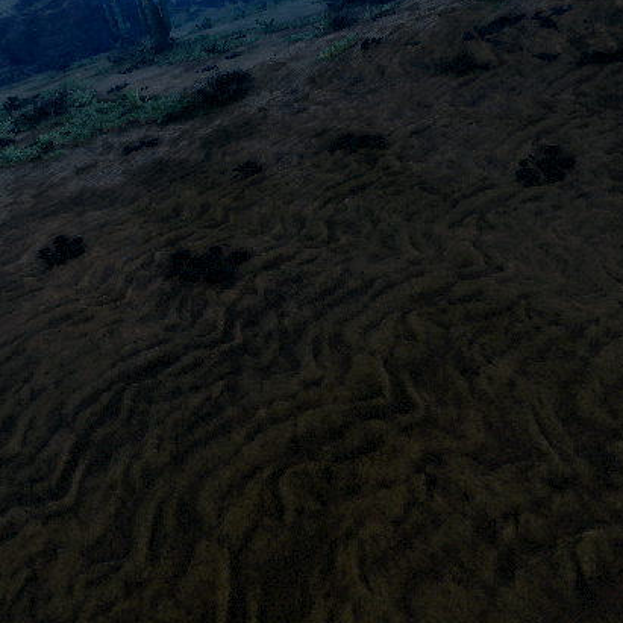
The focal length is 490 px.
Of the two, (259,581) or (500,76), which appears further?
(500,76)

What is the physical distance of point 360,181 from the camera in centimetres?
509

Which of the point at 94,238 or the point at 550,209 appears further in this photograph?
the point at 94,238

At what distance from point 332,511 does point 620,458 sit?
1313 millimetres

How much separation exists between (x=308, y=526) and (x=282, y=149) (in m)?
5.28

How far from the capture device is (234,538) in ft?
7.42

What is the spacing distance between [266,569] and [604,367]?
79.4 inches

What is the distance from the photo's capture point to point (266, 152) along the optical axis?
6.51 meters

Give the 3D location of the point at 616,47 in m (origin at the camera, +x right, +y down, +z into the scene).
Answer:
(3.56, -3.10, 5.83)

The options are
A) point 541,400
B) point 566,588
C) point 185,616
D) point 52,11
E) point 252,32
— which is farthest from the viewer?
point 52,11

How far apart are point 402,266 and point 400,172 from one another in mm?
1747

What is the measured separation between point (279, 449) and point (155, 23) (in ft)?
71.8

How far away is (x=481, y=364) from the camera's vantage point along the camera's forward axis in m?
2.83

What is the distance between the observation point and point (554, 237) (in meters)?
3.65

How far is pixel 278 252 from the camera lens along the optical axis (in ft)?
14.1

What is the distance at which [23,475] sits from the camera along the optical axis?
283cm

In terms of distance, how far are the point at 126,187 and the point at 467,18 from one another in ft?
18.8

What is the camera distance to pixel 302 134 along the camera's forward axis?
676cm

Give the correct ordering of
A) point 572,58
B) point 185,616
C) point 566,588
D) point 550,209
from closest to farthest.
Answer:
1. point 566,588
2. point 185,616
3. point 550,209
4. point 572,58

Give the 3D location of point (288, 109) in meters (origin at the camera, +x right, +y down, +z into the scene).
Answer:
(-0.39, -3.31, 7.91)

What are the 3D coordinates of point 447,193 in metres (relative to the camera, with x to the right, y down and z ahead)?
(1.25, -1.10, 4.53)

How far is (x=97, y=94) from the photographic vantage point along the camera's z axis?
15.1 meters

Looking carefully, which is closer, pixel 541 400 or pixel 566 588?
pixel 566 588
